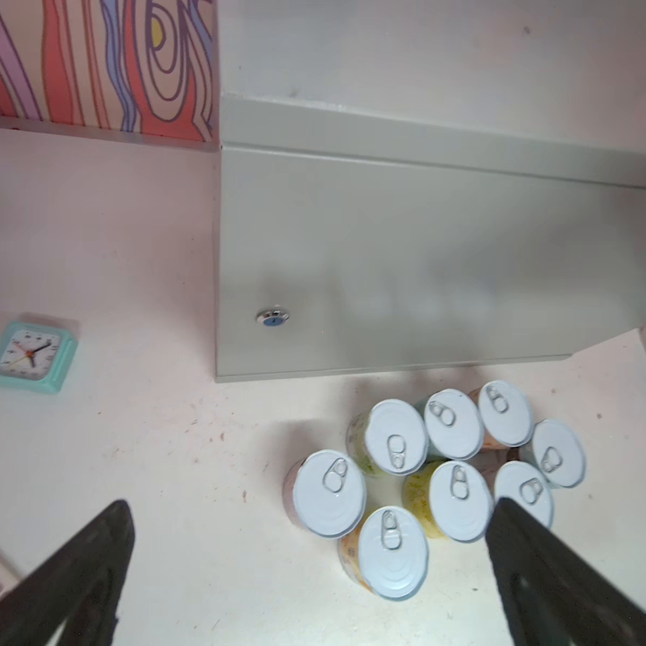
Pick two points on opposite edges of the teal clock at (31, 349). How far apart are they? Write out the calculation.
Physical span ≈ 6.5 cm
Opposite edges: (25, 389), (36, 324)
Span in pixels = √((36 - 25)² + (389 - 324)²) = 66 px
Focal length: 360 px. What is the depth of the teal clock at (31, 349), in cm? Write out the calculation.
Depth = focal length × physical span / span in pixels = 360 × 6.5 / 66 = 35.5 cm
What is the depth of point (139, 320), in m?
0.440
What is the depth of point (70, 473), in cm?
36.3
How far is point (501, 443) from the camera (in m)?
0.421
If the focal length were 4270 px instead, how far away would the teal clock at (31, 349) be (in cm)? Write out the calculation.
Depth = focal length × physical span / span in pixels = 4270 × 6.5 / 66 = 420.5 cm
